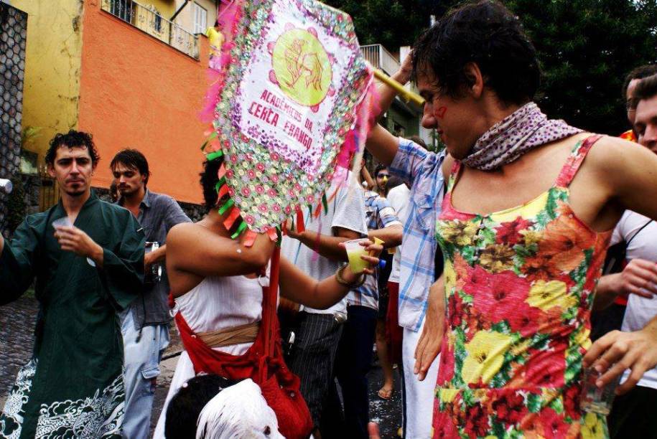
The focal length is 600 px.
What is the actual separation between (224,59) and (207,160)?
44cm

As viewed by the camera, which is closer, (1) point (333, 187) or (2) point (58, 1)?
(1) point (333, 187)

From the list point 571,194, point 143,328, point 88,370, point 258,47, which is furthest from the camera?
point 143,328

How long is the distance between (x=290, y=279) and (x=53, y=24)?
1217cm

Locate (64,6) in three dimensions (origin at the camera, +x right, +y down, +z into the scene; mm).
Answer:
(-5441, -4384, 12453)

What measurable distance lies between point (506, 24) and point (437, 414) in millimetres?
1088

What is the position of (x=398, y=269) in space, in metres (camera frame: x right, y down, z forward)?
(0.61, 0.43, 5.26)

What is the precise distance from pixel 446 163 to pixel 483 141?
1.81 feet

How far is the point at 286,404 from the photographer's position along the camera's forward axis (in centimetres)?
223

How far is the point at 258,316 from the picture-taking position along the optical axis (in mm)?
2484

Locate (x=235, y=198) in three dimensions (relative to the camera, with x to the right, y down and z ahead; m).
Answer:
(-0.32, -0.07, 2.08)

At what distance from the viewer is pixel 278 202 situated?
2.14 meters

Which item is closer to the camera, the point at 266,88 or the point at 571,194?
the point at 571,194

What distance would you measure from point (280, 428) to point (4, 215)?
9.96 metres

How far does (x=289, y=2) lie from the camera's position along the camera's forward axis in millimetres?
2131

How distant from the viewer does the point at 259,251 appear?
2264mm

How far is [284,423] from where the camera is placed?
215 cm

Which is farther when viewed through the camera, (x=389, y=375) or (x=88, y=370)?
(x=389, y=375)

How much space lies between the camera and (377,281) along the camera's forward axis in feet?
14.9

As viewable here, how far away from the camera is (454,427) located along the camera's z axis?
61.9 inches

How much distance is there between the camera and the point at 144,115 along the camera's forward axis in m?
13.9

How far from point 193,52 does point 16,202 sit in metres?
6.91

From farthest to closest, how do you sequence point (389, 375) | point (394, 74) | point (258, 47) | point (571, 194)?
1. point (389, 375)
2. point (394, 74)
3. point (258, 47)
4. point (571, 194)
